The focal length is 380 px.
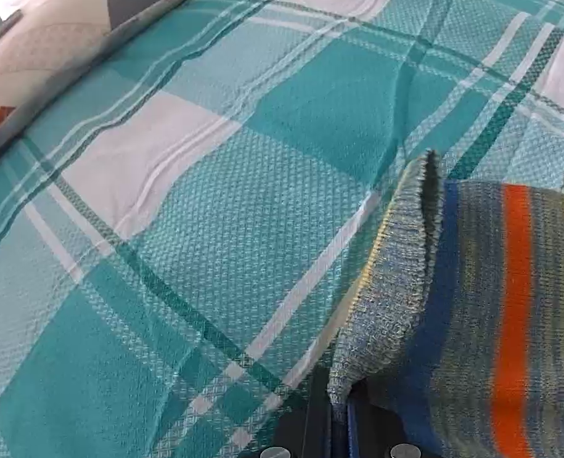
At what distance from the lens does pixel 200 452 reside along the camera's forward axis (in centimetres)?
9.4

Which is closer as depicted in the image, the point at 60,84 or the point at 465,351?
the point at 465,351

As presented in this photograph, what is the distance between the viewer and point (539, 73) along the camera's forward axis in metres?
0.147

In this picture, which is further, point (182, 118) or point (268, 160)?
point (182, 118)

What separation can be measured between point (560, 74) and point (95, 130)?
24.8 centimetres

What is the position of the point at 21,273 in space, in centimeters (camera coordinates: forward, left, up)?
(14.6, 12.2, -1.6)

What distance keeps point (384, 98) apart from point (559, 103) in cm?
8.6

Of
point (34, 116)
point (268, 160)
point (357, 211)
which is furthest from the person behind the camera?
point (34, 116)

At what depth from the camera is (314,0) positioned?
211mm

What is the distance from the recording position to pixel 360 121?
0.485 feet

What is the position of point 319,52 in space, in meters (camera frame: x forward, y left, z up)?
(0.179, -0.016, 0.090)

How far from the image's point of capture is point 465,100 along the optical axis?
0.144 m

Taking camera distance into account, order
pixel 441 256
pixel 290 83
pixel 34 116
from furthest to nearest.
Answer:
1. pixel 34 116
2. pixel 290 83
3. pixel 441 256

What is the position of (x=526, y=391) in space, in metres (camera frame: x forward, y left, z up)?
(0.077, -0.063, -0.041)

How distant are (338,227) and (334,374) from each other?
1.99 inches

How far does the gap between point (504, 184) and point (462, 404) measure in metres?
0.074

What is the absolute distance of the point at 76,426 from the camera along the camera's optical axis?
0.342 ft

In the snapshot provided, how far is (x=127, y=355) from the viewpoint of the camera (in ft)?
0.373

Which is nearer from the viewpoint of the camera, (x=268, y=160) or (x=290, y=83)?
(x=268, y=160)

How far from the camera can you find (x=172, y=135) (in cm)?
17.2

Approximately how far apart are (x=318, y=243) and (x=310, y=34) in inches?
5.17

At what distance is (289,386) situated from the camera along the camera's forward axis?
0.100 meters
